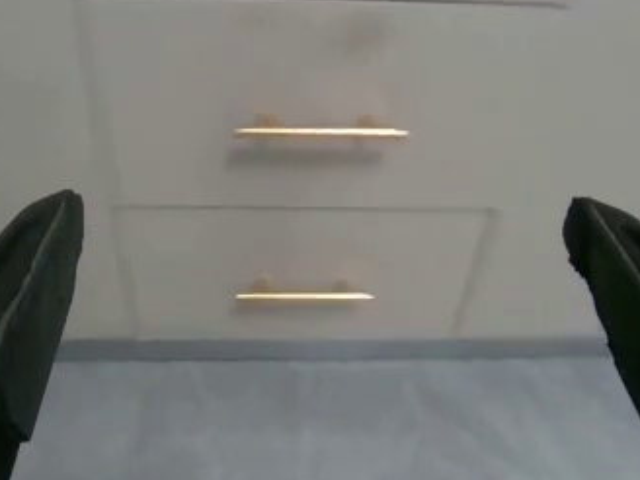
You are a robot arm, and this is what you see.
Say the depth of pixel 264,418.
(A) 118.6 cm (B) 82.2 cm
(B) 82.2 cm

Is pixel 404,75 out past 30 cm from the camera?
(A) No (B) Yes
(B) Yes

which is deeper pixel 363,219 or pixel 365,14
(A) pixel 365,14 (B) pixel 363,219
(B) pixel 363,219

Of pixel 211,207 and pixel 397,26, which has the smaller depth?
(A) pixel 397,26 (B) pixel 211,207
(A) pixel 397,26

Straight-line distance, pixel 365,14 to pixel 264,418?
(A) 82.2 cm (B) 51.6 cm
(B) 51.6 cm

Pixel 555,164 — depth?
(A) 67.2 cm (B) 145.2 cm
(A) 67.2 cm

